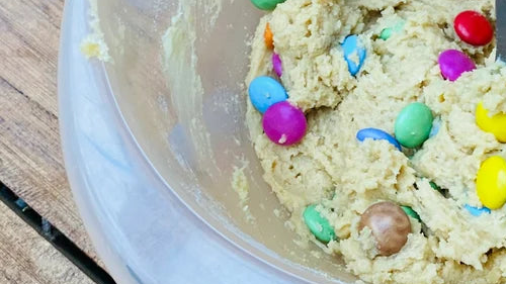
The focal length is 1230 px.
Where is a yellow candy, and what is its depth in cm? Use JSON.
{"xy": [494, 182], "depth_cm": 33.2}
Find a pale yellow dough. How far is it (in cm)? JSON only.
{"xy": [406, 71], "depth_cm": 36.3}
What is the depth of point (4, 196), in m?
0.36
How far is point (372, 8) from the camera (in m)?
0.38
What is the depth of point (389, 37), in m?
0.37
